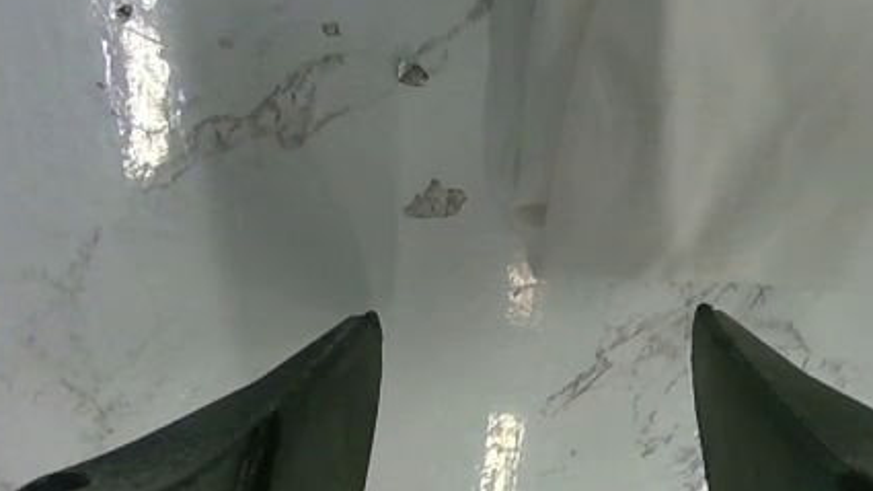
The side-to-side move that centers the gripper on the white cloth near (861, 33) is 5.8 centimeters right.
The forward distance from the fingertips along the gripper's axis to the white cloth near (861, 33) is 3.7 centimeters.
